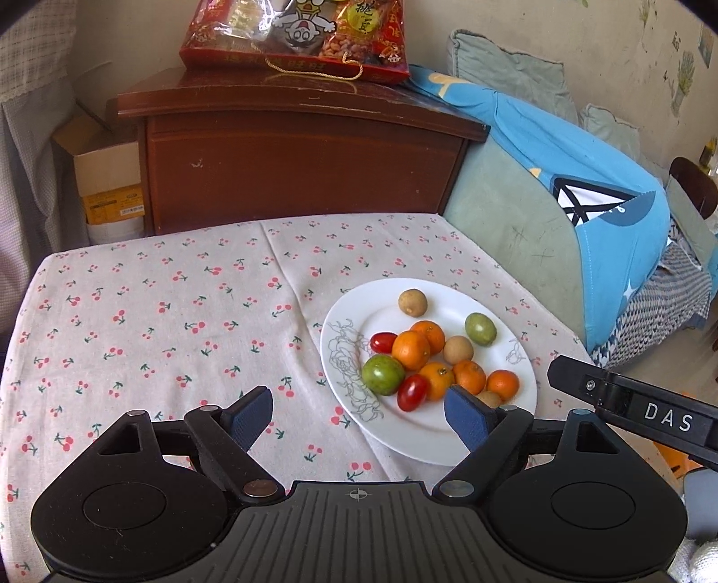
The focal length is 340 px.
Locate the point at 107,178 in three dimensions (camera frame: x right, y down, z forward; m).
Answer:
(-0.387, -0.203, 0.376)

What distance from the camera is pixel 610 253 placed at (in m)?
0.292

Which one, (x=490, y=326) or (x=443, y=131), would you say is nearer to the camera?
(x=490, y=326)

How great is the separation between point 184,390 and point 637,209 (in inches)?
18.08

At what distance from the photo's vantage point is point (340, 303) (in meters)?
0.305

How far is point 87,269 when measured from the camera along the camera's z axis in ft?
0.891

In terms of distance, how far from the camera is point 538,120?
1.122 feet

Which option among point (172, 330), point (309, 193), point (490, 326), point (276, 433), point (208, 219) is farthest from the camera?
point (309, 193)

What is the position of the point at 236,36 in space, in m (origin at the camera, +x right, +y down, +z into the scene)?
(-0.196, -0.436, 0.373)

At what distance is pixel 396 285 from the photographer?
1.131 feet

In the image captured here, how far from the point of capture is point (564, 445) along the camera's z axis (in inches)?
2.68

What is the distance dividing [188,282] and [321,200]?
215mm

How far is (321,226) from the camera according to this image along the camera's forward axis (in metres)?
0.410

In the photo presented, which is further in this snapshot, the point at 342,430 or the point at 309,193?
the point at 309,193

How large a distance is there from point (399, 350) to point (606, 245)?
0.268m

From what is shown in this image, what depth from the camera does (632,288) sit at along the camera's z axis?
0.290m

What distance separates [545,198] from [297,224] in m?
0.316

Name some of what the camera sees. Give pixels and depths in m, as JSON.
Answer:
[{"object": "cherry-print tablecloth", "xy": [157, 314], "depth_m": 0.262}]
